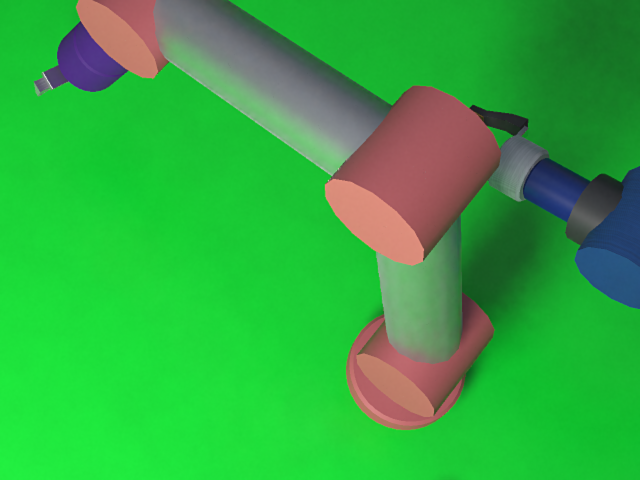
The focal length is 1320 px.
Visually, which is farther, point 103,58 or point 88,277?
point 88,277

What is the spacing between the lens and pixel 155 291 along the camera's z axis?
155.3 cm

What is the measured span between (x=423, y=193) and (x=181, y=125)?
61.8 centimetres

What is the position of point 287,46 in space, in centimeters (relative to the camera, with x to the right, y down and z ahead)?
(-2.9, -17.5, 119.5)

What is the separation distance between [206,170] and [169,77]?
132mm

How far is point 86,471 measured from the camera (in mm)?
1476

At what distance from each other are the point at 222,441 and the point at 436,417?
24.7 cm

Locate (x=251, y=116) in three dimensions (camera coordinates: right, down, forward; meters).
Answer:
(-0.063, -0.113, 1.208)

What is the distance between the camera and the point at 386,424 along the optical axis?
4.999 feet

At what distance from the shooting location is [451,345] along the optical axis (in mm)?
1367

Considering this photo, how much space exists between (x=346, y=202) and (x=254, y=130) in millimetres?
543

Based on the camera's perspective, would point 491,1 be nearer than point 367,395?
No

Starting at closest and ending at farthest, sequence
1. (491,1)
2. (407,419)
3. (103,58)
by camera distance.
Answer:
(103,58) → (407,419) → (491,1)

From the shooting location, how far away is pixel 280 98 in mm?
1163

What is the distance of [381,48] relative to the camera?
1.694m

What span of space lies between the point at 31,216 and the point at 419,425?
1.700 feet

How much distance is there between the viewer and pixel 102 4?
1.251 metres

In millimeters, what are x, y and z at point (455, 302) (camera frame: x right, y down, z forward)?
(133, 61, 1292)

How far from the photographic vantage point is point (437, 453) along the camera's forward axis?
1535mm

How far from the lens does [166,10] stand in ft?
4.101

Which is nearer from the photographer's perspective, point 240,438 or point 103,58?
point 103,58

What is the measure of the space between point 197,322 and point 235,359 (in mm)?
63

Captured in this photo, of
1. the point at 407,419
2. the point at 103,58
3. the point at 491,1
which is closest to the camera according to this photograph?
the point at 103,58
